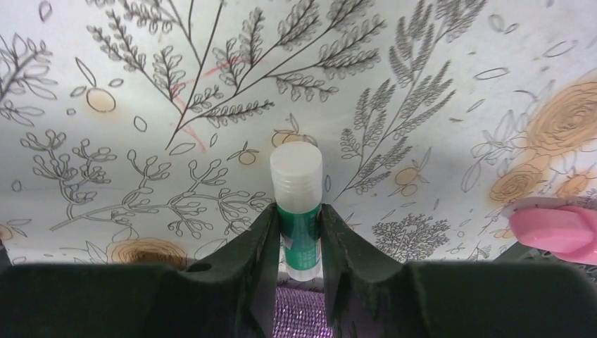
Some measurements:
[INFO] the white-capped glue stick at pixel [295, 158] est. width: 1.7 centimeters
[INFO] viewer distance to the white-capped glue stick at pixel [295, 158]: 11.5 centimeters
